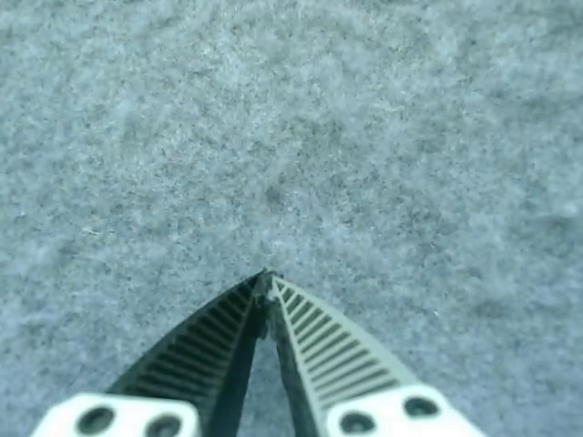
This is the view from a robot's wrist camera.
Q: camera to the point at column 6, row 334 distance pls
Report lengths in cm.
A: 14.7 centimeters.
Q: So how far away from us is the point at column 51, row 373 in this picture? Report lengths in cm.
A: 14.4 centimeters.
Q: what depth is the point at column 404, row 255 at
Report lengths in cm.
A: 13.7 centimeters.
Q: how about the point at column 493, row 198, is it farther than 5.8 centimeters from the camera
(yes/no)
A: Yes.
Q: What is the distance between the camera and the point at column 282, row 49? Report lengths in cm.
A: 14.8 centimeters.
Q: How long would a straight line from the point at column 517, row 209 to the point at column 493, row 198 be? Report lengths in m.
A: 0.008 meters.
